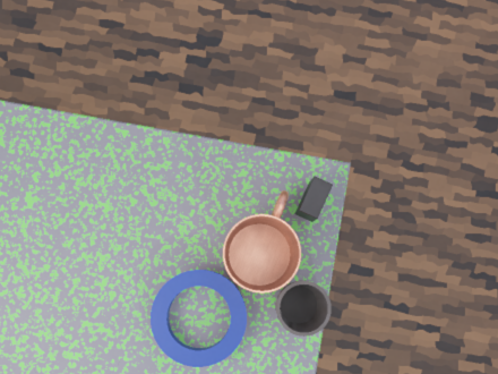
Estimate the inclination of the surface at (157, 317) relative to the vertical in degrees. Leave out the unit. 90
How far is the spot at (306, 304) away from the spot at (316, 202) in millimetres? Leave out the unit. 132
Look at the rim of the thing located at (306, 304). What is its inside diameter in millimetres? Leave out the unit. 54
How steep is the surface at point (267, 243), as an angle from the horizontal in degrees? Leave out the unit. 0
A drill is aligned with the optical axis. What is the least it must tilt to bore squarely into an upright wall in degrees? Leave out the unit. 83
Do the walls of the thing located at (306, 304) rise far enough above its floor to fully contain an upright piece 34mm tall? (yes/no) yes
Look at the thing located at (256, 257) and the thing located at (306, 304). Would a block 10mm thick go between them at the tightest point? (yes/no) no
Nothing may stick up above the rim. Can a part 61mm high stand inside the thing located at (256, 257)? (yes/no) yes
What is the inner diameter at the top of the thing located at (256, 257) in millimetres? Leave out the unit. 81
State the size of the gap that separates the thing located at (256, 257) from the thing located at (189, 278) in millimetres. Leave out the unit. 7
